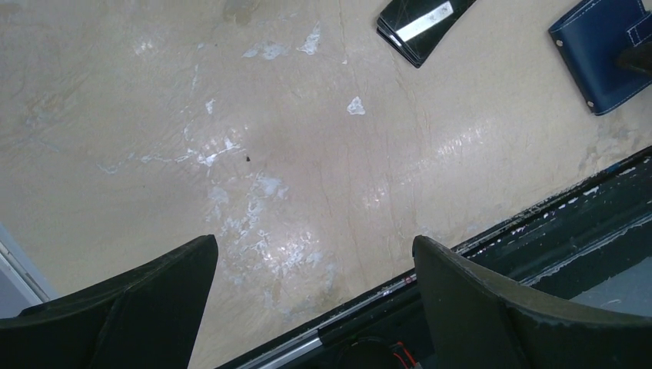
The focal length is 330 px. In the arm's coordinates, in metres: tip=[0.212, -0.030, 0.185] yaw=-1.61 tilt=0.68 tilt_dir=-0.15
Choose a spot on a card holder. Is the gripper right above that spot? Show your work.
Card holder: pixel (605, 26)
Where the gripper would land: (304, 182)
Error right in the picture: about 0.282 m
Error up in the picture: about 0.150 m
Picture right, in the arm's axes = (cos(yaw), sin(yaw)) = (cos(-1.61), sin(-1.61)) = (-0.039, -0.999)
Picture up, in the arm's axes = (-sin(yaw), cos(yaw)) = (0.999, -0.039)
Move = error right * picture right + error up * picture up = 0.282 * (-0.039, -0.999) + 0.150 * (0.999, -0.039) = (0.139, -0.288) m
Goal = tip + move = (0.212, -0.030) + (0.139, -0.288) = (0.351, -0.318) m
Distance to move = sqrt(0.139^2 + (-0.288)^2) = 0.320 m
Lined up (within 0.02 m)? 0.320 >= 0.02, so no
